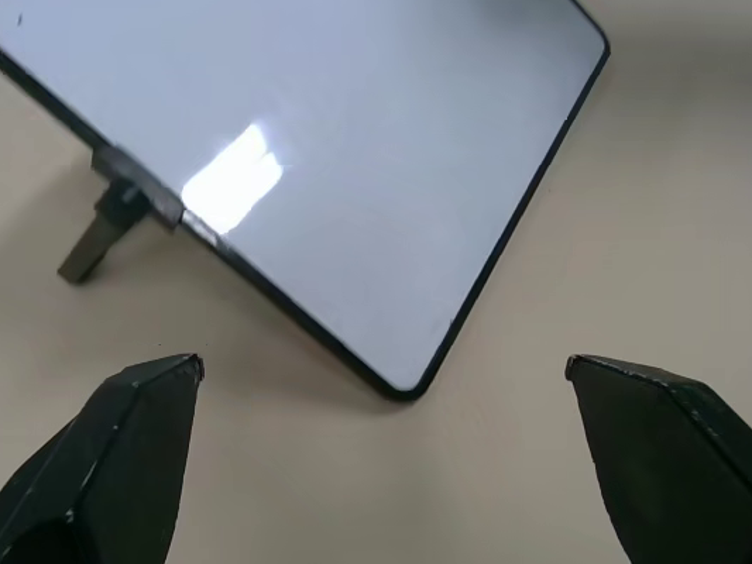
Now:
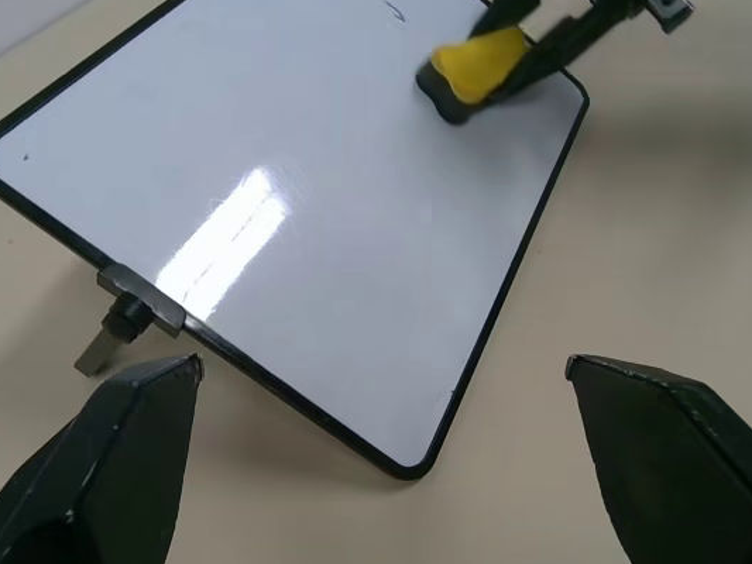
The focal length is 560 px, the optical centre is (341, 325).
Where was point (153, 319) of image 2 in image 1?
[149, 209]
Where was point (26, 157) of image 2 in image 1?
[20, 19]
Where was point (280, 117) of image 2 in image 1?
[294, 18]
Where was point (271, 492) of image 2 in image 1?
[259, 409]
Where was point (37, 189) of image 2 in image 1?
[30, 57]
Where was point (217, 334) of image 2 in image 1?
[216, 234]
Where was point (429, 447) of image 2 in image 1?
[425, 372]
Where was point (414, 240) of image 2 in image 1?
[424, 163]
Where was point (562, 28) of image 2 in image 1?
out of view
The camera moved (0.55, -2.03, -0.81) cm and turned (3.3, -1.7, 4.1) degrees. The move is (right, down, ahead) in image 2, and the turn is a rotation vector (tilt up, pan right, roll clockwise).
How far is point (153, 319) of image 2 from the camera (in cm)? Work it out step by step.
Match in image 1: (149, 209)
Lens distortion: small
Corrected for the turn = (149, 209) rotated by (-3.3, 1.7, -4.1) degrees = (163, 256)
Disparity in y = 256 - 319 = -63 px
Pixels from centre = 256 - 325 = -69 px
Depth = (focal length * move down - pixels from centre * move ahead) / disparity = (560 * (-2.03) - (-69) * (-0.81)) / (-63) = (-1136.8 - 55.89) / (-63) = -1192.69 / (-63) = 18.9 cm
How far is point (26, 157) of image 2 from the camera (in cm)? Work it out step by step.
Match in image 1: (20, 19)
Lens distortion: small
Corrected for the turn = (20, 19) rotated by (-3.3, 1.7, -4.1) degrees = (31, 86)
Disparity in y = 86 - 157 = -71 px
Pixels from centre = 86 - 325 = -239 px
Depth = (focal length * move down - pixels from centre * move ahead) / disparity = (560 * (-2.03) - (-239) * (-0.81)) / (-71) = (-1136.8 - 193.59) / (-71) = -1330.39 / (-71) = 18.7 cm
